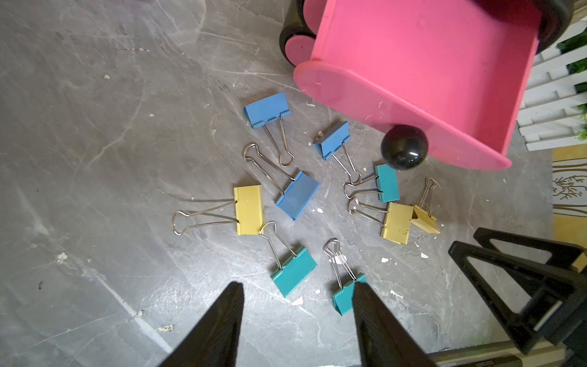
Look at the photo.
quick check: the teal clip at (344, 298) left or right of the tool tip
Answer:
Should be right.
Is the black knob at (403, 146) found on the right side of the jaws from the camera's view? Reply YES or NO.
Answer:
YES.
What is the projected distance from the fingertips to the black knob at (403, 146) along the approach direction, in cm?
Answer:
Still 6.7 centimetres.
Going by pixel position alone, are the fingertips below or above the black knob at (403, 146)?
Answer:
In the image, the fingertips are below the black knob at (403, 146).
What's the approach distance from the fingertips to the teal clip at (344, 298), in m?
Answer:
Roughly 0.104 metres.
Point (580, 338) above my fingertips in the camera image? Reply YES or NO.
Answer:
NO.
